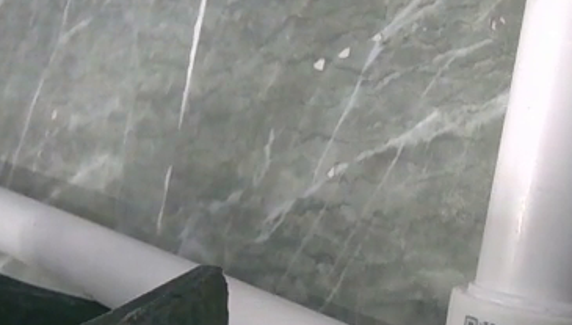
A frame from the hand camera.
Looking through the camera, the spot at pixel 33,118 is about 365 mm away.
The spot at pixel 144,192 sits 284 mm from the camera.
When the spot at pixel 262,49 and the spot at pixel 561,80 are compared by camera distance, the farther is the spot at pixel 262,49.
